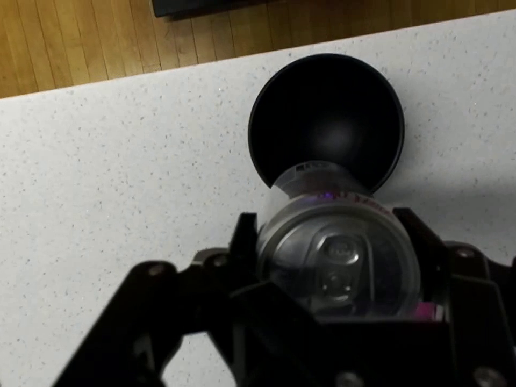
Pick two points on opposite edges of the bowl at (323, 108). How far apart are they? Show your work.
Real size ≈ 12.2 cm
Edges: (249, 117), (404, 125)
Apparent size = √((404 − 249)² + (125 − 117)²) = 155 px
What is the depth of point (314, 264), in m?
0.14
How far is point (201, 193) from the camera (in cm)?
38.9
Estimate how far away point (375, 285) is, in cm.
13.6
